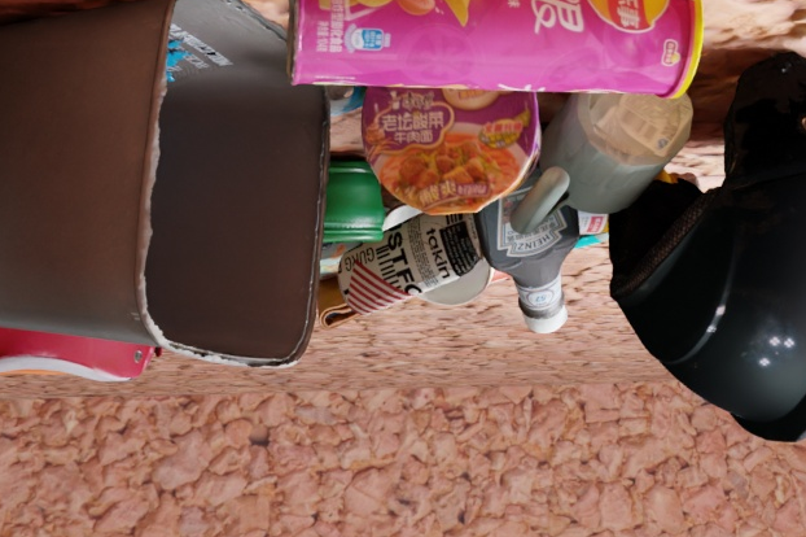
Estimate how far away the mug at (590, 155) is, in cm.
80.4
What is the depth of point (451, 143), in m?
0.707
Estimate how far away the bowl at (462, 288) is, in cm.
109.2
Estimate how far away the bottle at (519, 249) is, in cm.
93.0
